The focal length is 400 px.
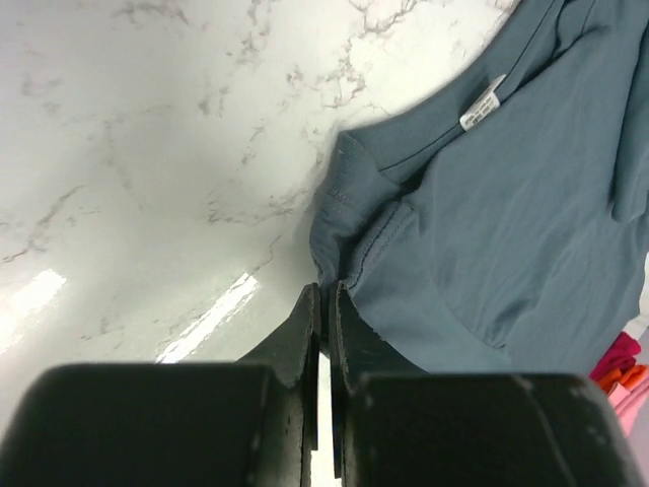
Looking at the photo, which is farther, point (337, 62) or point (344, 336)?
point (337, 62)

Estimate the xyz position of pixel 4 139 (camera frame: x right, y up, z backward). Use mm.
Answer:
(-84, 27, -102)

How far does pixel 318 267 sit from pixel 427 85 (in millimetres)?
98

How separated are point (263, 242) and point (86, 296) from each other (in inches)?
2.55

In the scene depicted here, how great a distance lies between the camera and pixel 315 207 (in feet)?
0.564

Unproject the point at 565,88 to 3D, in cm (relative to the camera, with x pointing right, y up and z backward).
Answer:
(14.5, 9.7, -24.3)

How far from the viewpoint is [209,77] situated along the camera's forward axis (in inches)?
4.94

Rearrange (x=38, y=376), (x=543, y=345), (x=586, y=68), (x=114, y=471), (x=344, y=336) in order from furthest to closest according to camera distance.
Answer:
(x=543, y=345)
(x=586, y=68)
(x=38, y=376)
(x=344, y=336)
(x=114, y=471)

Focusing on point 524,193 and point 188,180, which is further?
point 524,193

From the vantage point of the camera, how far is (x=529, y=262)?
1.032 feet

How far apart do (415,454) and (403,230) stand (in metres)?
0.161

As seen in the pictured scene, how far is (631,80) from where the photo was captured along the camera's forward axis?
0.970ft

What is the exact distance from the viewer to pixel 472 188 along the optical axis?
0.755ft

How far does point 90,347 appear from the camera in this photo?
0.137 m

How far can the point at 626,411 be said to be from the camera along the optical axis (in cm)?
61.6

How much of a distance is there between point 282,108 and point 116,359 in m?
0.110

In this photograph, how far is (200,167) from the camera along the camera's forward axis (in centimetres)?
13.5
